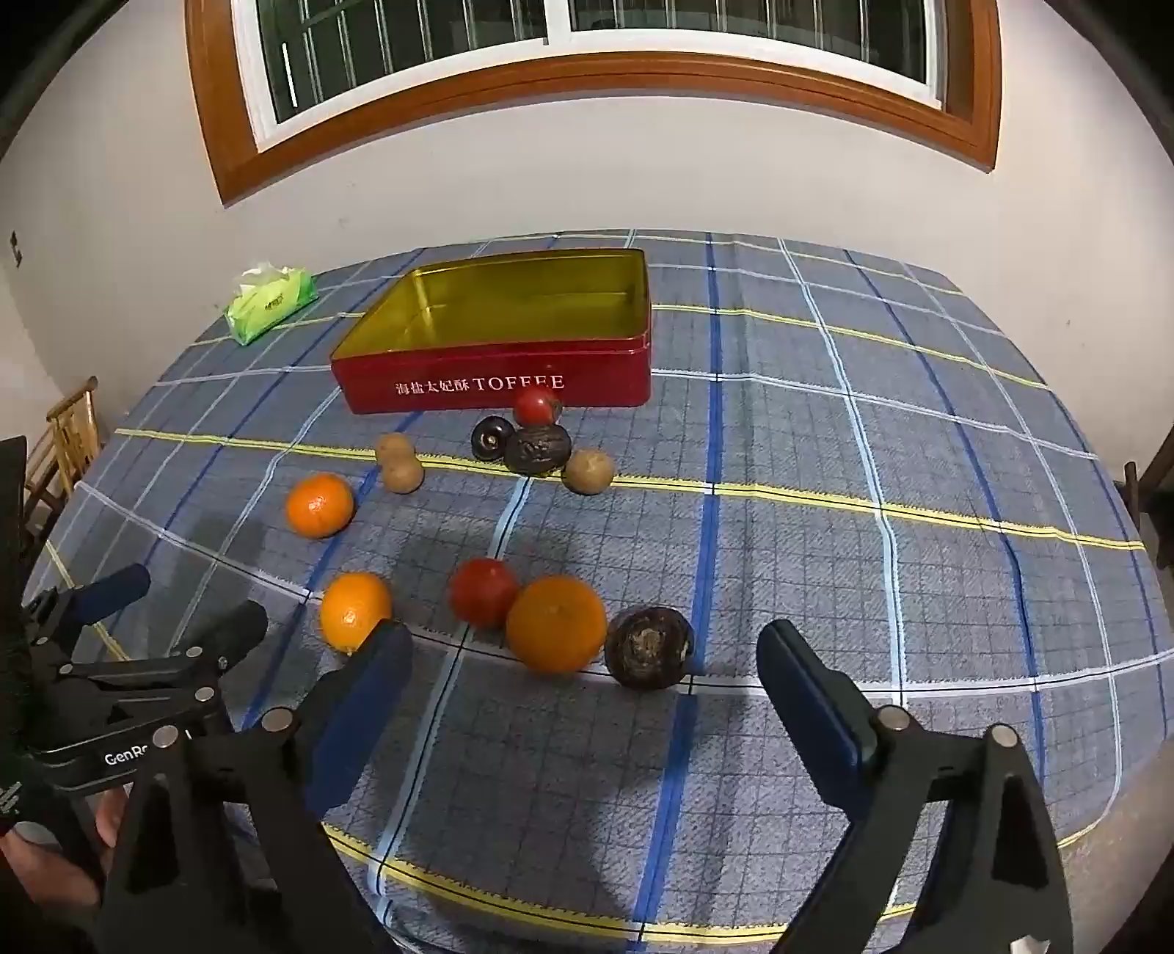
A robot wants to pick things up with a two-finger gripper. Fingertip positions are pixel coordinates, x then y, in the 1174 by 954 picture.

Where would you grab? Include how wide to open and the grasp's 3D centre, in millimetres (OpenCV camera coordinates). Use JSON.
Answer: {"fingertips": [[542, 502], [585, 432]], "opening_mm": 58, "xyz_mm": [-11, -19, 257]}

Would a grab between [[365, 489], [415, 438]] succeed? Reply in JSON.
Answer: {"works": true}

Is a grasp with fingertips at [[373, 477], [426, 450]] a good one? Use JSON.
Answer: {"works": true}

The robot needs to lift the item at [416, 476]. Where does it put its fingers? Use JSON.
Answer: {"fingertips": [[369, 489], [435, 454]]}

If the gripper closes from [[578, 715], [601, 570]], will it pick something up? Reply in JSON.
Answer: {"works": true}

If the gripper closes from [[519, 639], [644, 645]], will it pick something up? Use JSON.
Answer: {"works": false, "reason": "too_narrow"}

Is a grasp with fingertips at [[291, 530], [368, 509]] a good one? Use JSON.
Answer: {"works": true}

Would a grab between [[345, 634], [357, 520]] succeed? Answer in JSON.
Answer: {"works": false, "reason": "finger_hits_object"}

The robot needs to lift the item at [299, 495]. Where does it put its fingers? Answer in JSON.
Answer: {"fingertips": [[281, 532], [379, 502]]}

